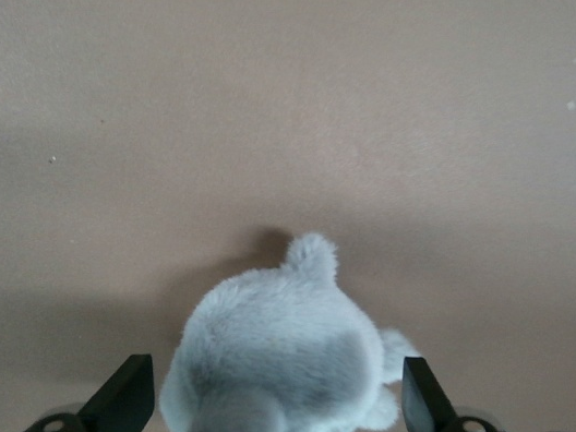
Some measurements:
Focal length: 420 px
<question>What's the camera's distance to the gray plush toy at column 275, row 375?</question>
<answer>0.142 meters</answer>
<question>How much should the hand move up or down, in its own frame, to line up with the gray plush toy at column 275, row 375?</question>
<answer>up 0.012 meters</answer>
